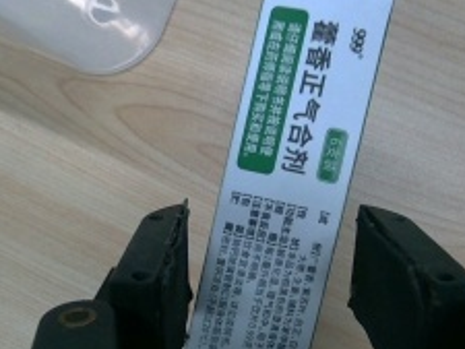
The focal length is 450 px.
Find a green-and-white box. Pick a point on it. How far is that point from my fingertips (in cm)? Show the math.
Where the fingertips would meet: pixel (270, 236), depth ≈ 11.2 cm
Green-and-white box: pixel (321, 23), depth ≈ 9.7 cm
Forward = object depth - fingertip depth = 9.7 - 11.2 = -1.5 cm
Right of the fingertips ≈ 1.0 cm
Down from the fingertips ≈ -4.7 cm
Distance = sqrt(forward^2 + right^2 + down^2) = sqrt((-1.5)^2 + 1.0^2 + (-4.7)^2) = 5.0 cm
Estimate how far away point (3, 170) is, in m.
0.199
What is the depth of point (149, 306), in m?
0.072
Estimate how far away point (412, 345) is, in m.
0.075
